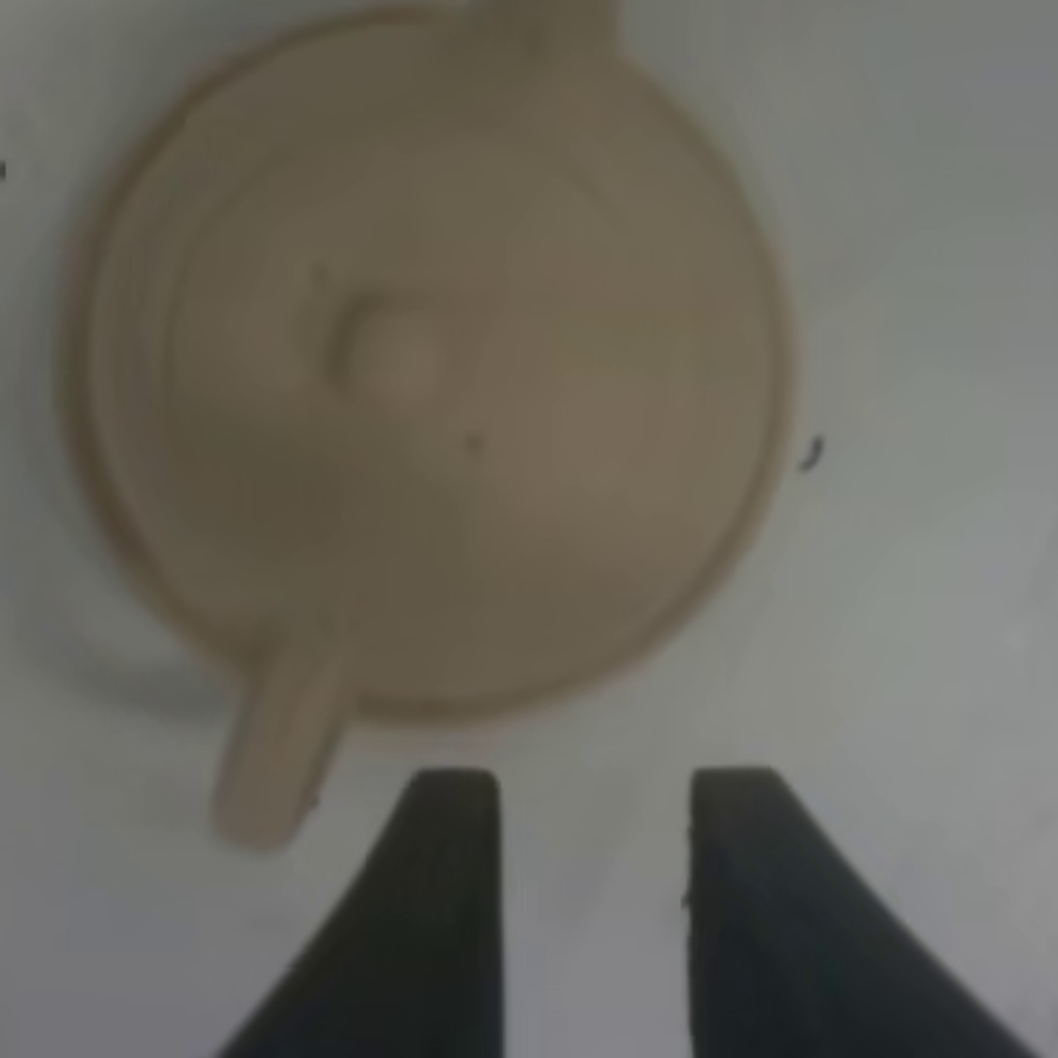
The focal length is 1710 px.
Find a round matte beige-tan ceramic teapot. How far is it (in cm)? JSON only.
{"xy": [429, 353], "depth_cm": 24.7}
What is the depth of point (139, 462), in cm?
25.4
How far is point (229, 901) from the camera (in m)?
0.265
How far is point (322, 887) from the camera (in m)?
0.263
